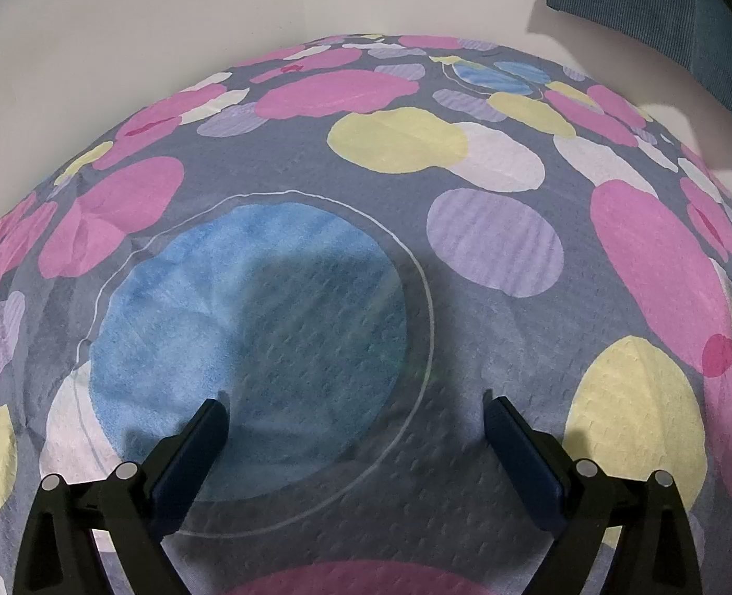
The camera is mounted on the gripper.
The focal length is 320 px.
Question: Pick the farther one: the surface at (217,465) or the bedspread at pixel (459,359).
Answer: bedspread at pixel (459,359)

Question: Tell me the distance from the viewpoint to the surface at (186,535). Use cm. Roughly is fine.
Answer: 7

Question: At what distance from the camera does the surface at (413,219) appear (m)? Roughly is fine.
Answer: 0.15

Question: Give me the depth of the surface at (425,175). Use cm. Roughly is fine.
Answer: 18

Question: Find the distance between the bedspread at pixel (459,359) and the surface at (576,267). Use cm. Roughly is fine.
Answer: 9

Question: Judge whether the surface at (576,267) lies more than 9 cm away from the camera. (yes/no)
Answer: yes

